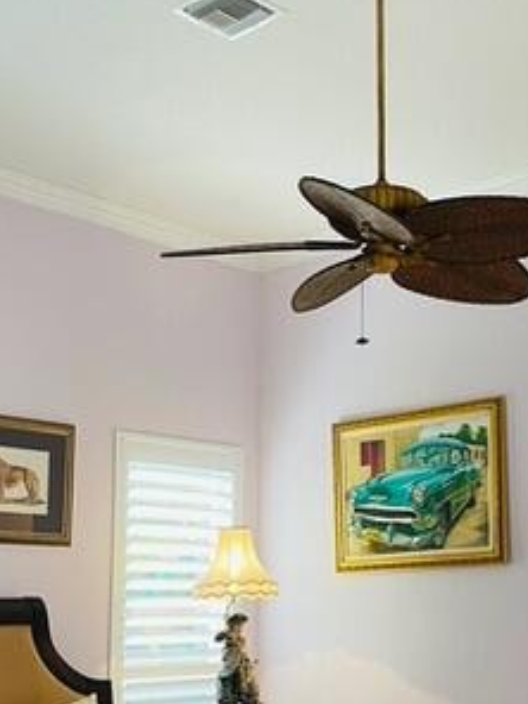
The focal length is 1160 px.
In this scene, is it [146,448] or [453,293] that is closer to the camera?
[453,293]

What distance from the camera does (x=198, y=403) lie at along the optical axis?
611 cm

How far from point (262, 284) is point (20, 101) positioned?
2.21m

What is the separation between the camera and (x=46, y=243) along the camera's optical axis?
218 inches

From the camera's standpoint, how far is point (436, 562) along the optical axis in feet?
17.6

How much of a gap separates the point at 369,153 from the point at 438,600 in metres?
2.08

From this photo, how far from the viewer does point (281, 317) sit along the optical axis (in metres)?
6.41

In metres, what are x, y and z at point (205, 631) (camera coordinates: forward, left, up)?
(5.90, 0.30, -1.45)

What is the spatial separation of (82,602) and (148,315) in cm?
149

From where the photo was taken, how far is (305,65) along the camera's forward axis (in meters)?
4.30

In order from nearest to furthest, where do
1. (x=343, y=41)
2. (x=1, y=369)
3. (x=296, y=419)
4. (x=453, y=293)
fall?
1. (x=453, y=293)
2. (x=343, y=41)
3. (x=1, y=369)
4. (x=296, y=419)

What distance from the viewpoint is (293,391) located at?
627 centimetres

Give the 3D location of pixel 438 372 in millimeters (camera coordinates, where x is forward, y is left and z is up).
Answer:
(5576, -847, -99)

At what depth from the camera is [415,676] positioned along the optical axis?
5385mm

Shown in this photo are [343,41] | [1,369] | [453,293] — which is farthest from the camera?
[1,369]

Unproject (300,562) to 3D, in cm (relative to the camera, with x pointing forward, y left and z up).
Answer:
(605, -19, -112)

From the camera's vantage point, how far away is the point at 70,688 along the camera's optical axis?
16.5 ft

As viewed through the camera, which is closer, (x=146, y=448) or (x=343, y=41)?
(x=343, y=41)

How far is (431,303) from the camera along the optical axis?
18.6ft

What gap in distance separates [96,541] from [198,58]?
2383 mm

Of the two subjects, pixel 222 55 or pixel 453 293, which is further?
pixel 222 55

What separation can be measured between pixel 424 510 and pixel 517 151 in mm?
1704

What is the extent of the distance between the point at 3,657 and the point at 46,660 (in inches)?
8.3
